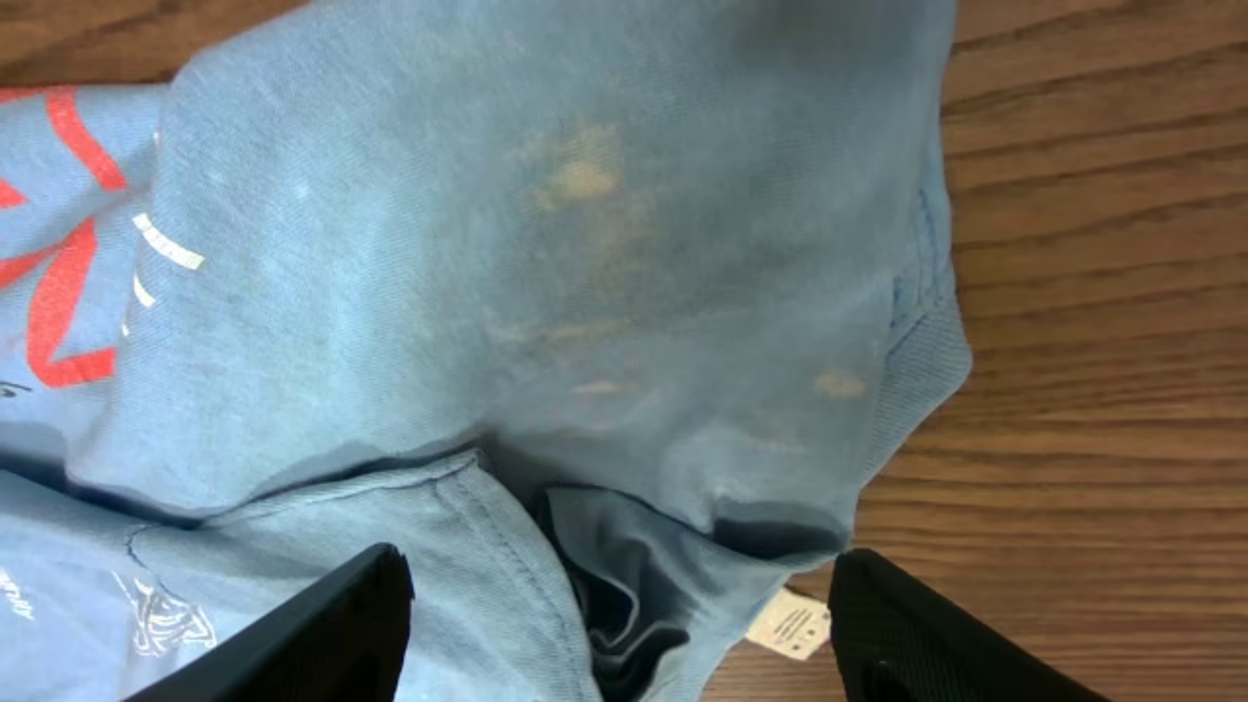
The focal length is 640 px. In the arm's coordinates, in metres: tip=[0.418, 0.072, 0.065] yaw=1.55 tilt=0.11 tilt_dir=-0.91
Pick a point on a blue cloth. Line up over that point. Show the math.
Blue cloth: at (478, 275)
Spot straight below the gripper: (642, 364)
Error right in the picture ≈ -0.037 m
Error up in the picture ≈ 0.021 m
Picture right, in the arm's axes = (cos(yaw), sin(yaw)) = (cos(1.55), sin(1.55)) = (0.021, 1.000)
Picture up, in the arm's axes = (-sin(yaw), cos(yaw)) = (-1.000, 0.021)
Move = error right × picture right + error up × picture up = -0.037 × (0.021, 1.000) + 0.021 × (-1.000, 0.021) = (-0.022, -0.037) m
New position = tip + move = (0.418, 0.072) + (-0.022, -0.037) = (0.396, 0.035) m
Distance to move = √((-0.022)² + (-0.037)²) = 0.043 m
Already lined up (within 0.02 m)? 0.043 ≥ 0.02, so no
